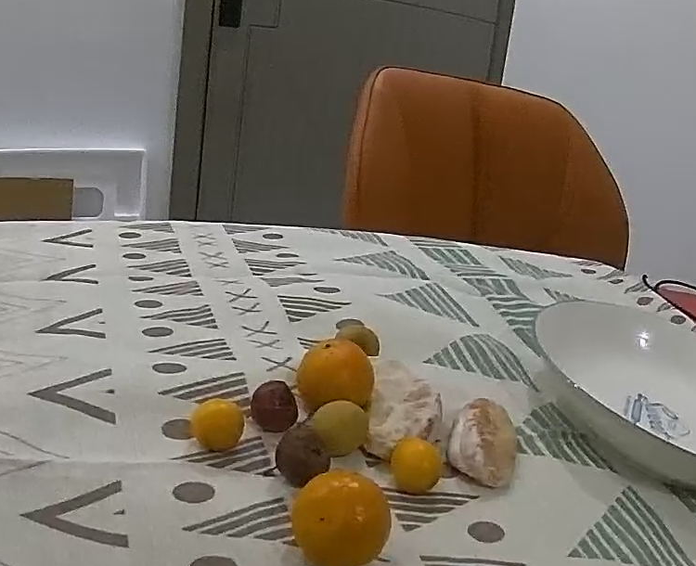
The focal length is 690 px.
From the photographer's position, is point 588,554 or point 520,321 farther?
point 520,321

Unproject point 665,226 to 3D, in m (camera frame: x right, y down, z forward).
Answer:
(0.659, -0.138, 1.322)

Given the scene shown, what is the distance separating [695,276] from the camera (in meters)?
1.237

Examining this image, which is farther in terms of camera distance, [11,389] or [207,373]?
[207,373]

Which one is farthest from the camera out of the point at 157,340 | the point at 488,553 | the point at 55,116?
the point at 55,116

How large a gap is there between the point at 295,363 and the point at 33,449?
0.161 meters

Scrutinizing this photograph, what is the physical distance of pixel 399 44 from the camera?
1.822 meters

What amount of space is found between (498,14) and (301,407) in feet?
5.868

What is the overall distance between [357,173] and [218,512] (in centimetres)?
61.3

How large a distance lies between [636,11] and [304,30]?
2.747 ft

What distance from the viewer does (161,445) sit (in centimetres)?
31.0

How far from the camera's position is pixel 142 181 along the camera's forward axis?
5.735ft

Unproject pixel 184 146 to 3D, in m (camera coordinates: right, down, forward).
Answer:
(-0.417, -0.368, 1.762)

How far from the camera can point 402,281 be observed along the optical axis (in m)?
0.555

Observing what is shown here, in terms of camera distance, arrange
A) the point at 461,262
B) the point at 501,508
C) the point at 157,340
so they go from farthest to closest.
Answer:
the point at 461,262 → the point at 157,340 → the point at 501,508

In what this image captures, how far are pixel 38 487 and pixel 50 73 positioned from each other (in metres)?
1.595

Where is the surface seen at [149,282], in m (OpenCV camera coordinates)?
(-0.140, -0.002, 0.479)

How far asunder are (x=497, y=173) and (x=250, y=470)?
2.580 ft

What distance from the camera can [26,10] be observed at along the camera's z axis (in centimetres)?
151.3

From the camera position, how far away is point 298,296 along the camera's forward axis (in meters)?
0.474

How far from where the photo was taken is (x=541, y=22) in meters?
1.732

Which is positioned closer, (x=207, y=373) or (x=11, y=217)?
(x=207, y=373)

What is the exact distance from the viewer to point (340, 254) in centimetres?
59.6
